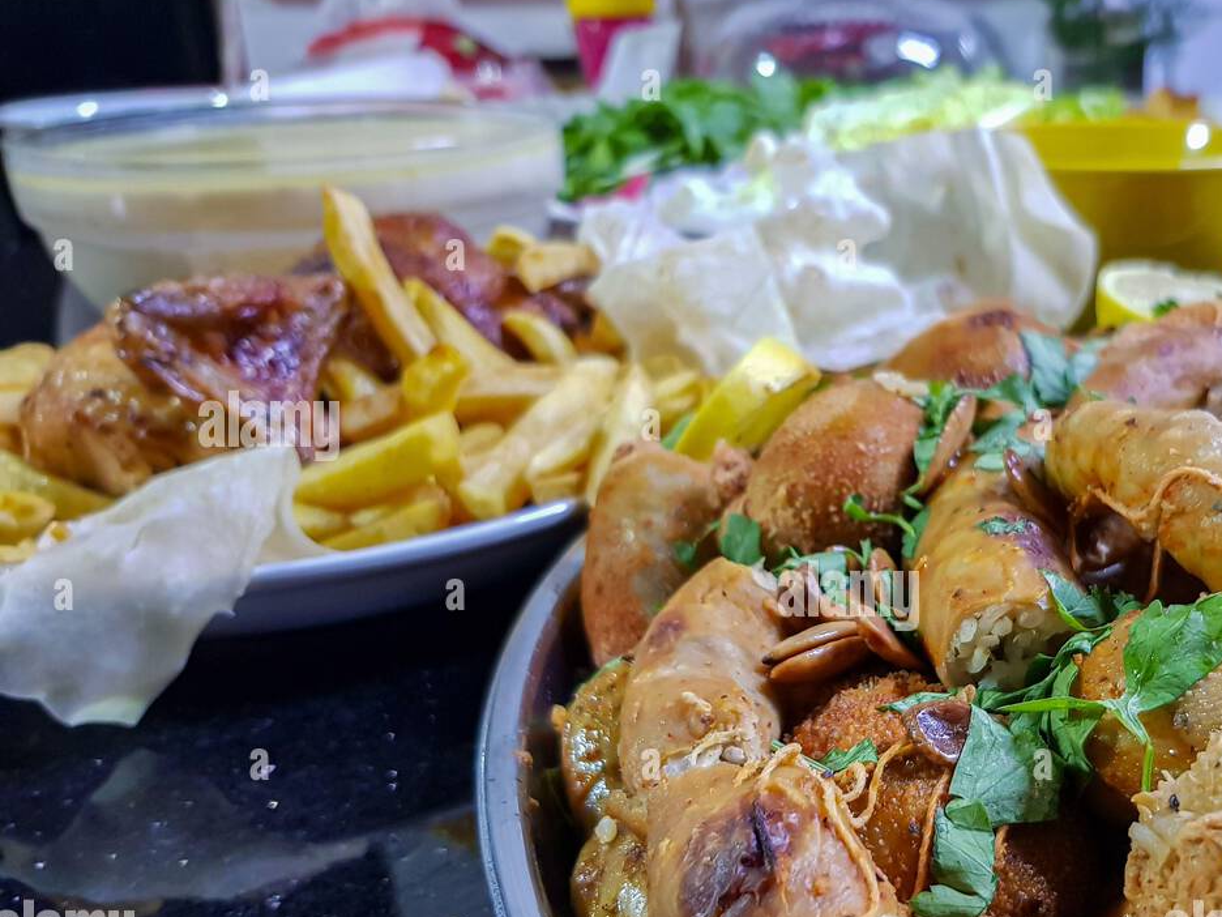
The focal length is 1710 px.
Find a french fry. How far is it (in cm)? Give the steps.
Location: (372, 277)
Edges: (324, 187), (417, 357)
Size in the image = sqrt((417 - 324)**2 + (357 - 187)**2) = 194 px
Actual size ~ 6.7 cm
Distance = focal length * actual size / size in the image = 1710 * 6.7 / 194 = 59.1 cm
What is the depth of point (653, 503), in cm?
47.4
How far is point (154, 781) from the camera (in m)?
0.489
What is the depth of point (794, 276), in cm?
67.3
